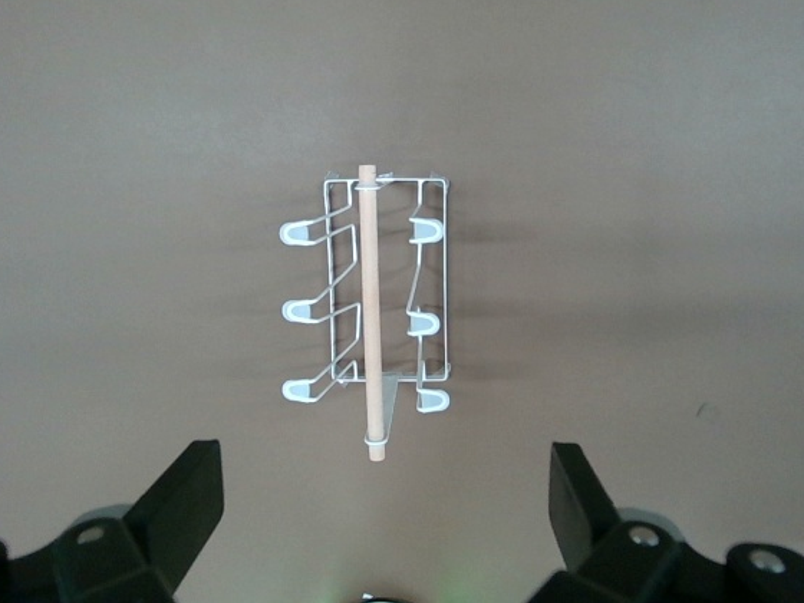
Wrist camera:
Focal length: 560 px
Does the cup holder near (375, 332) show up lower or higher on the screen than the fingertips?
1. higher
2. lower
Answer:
1
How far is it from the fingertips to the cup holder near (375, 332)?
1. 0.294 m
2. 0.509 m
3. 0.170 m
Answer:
1
